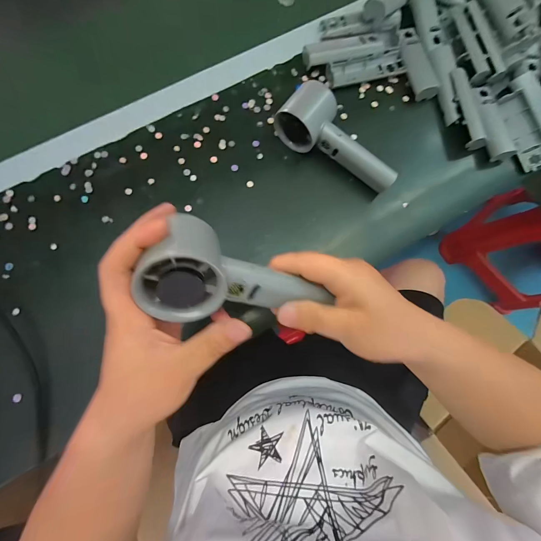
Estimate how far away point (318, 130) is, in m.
0.295
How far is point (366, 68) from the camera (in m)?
0.341
